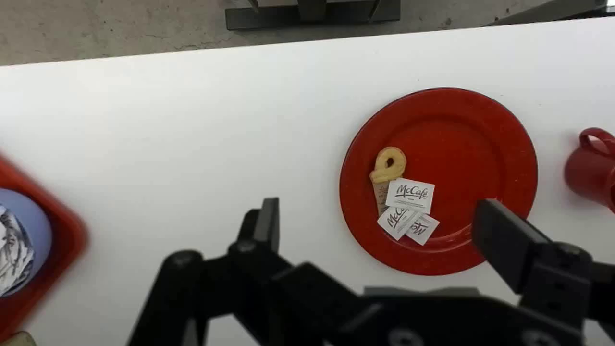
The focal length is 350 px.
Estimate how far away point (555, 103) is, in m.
0.464
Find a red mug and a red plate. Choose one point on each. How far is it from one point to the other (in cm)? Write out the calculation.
Red mug: at (590, 165), depth: about 44.3 cm
Red plate: at (460, 137), depth: about 47.7 cm
Difference in the image plane: about 15.4 cm
Depth difference = 47.7 - 44.3 = 3.4 cm
Distance = sqrt(difference in the image plane^2 + depth difference^2) = sqrt(15.4^2 + 3.4^2) = 15.8 cm
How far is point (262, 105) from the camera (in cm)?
47.7
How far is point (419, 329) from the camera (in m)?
0.077
